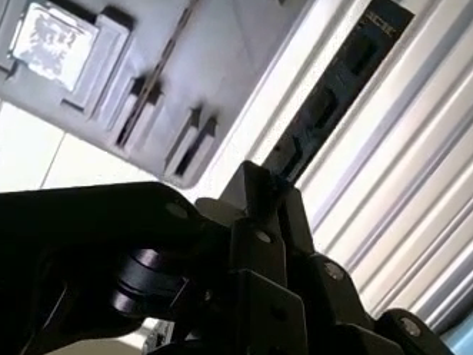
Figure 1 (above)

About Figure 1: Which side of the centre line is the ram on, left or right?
right
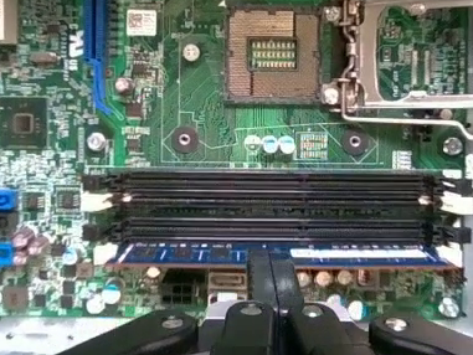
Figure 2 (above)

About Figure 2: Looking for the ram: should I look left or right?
right
